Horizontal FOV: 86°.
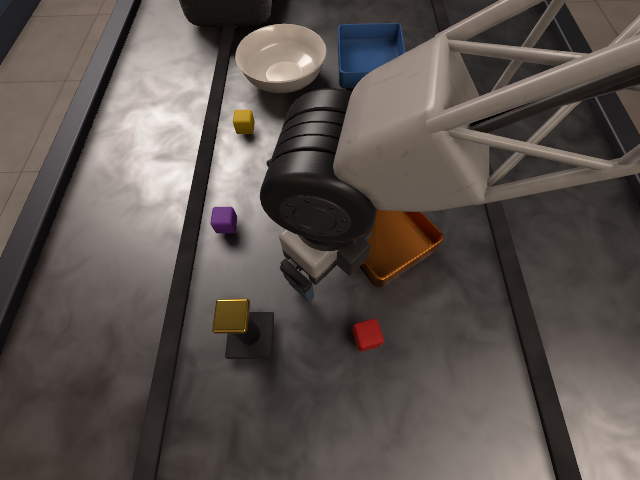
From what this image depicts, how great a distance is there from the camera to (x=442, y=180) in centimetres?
20.1

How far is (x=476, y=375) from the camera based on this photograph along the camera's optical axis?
1.322 feet

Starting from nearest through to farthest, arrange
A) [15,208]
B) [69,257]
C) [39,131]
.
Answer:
[69,257], [15,208], [39,131]

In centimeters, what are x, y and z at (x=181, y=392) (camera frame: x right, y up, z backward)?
(-16.2, -17.9, -40.2)

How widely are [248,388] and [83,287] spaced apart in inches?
10.54

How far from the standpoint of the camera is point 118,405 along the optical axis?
15.65 inches

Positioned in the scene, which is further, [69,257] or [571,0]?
[571,0]

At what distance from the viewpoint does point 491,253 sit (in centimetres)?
47.3

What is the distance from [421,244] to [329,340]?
18.3 centimetres

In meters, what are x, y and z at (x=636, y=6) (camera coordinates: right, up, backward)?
(1.852, 1.366, -2.010)

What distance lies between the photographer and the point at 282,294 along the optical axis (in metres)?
0.453

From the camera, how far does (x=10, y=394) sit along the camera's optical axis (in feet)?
1.331

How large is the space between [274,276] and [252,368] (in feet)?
0.390

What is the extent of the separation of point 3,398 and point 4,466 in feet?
0.241

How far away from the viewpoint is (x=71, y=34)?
79.33 inches

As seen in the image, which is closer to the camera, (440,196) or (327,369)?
(440,196)

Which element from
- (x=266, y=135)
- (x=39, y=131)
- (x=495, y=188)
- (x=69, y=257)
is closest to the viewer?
(x=495, y=188)

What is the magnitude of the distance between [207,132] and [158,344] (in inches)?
13.56

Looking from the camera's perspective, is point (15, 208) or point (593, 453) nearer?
point (593, 453)

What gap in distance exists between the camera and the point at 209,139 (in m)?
0.569

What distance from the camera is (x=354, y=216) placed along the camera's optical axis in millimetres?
248

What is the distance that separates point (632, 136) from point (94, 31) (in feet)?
8.458

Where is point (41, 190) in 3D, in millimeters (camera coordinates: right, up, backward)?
(-418, 74, -515)
